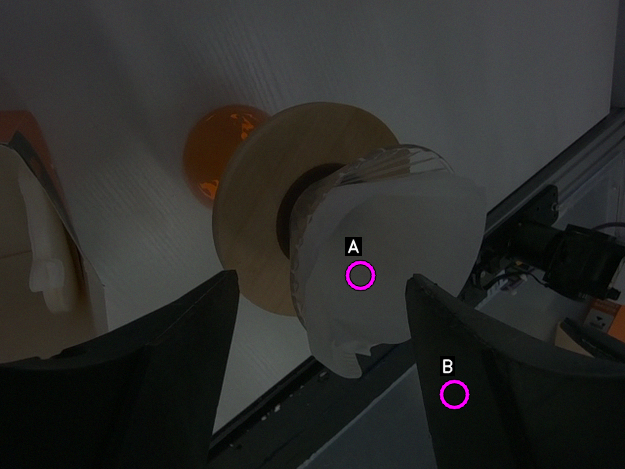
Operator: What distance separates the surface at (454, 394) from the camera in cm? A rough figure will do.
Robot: Around 10 centimetres.
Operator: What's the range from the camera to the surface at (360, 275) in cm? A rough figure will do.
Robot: Around 18 centimetres.
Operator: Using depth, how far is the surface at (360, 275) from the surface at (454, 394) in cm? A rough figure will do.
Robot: Around 9 centimetres.
